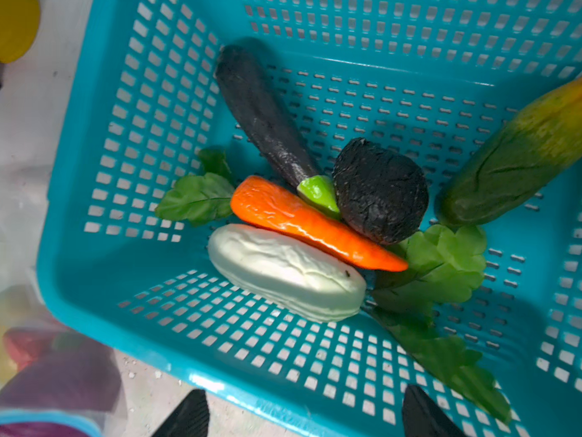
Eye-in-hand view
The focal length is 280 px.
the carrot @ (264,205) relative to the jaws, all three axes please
0.025 m to the left, 0.011 m up and 0.144 m forward

